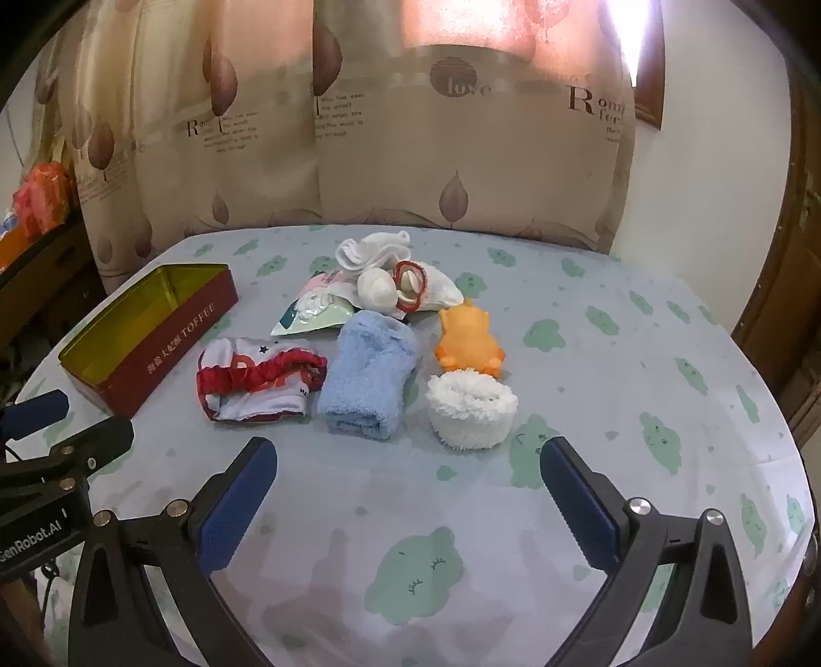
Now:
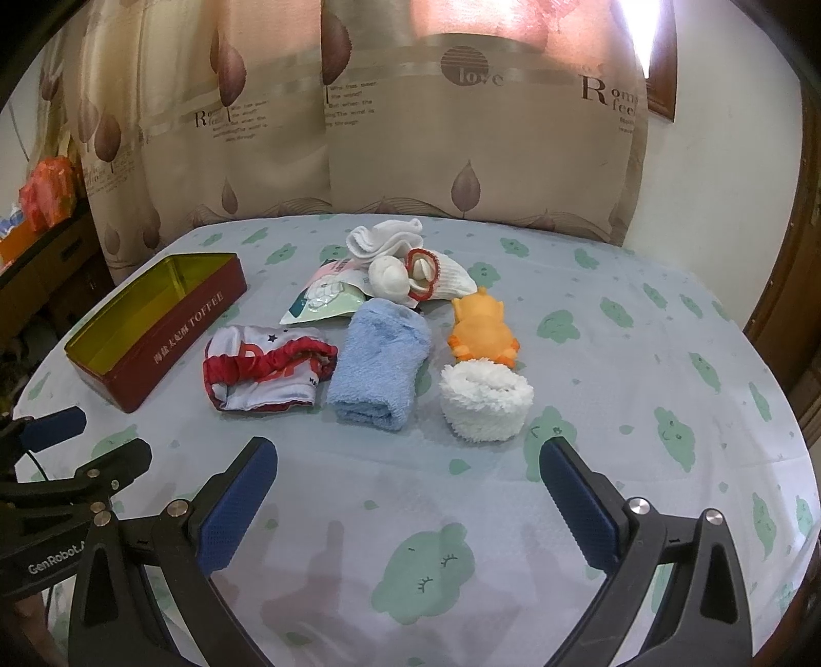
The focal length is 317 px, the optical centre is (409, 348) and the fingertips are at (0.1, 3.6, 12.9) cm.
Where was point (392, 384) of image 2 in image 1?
[381, 394]
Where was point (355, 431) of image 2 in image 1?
[346, 440]
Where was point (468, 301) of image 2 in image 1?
[454, 312]
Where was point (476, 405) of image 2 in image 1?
[461, 414]
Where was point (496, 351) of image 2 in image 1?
[482, 361]
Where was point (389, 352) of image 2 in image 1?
[377, 363]
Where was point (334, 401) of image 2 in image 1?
[324, 411]
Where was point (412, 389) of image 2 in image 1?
[400, 399]
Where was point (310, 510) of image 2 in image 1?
[304, 516]
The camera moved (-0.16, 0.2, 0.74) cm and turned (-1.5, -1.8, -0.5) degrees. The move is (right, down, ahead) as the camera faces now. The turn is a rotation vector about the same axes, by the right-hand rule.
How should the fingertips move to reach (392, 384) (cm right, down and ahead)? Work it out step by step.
Same point in image 1: (381, 394)
Lens distortion: small
With the camera's turn undone = (381, 394) rotated by (1.5, 1.8, 0.5) degrees = (391, 385)
Parallax in x = 391 - 392 = -1 px, too small to triangulate
Depth by eye: about 21.1 cm
Right of the camera = (x - centre x) * depth / focal length = (392 - 409) * 21.1 / 317 = -1.1 cm
Down from the camera = (y - centre y) * depth / focal length = (384 - 348) * 21.1 / 317 = 2.4 cm
From the fingertips = (right, down, depth) - fingertips = (-1.1, 2.4, 21.1) - (0.1, 3.6, 12.9) = (-1.2, -1.2, 8.2) cm
Between the fingers? no
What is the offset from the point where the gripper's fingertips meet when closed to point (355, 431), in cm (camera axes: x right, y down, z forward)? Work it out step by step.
Same point in image 1: (346, 440)
Lens distortion: small
With the camera's turn undone = (346, 440) rotated by (1.5, 1.8, 0.5) degrees = (356, 430)
Parallax in x = 356 - 355 = 1 px, too small to triangulate
Depth by eye: about 21.7 cm
Right of the camera: about -3.8 cm
Down from the camera: about 5.9 cm
From the fingertips = (right, down, depth) - fingertips = (-3.8, 5.9, 21.7) - (0.1, 3.6, 12.9) = (-3.9, 2.3, 8.8) cm
Between the fingers? no
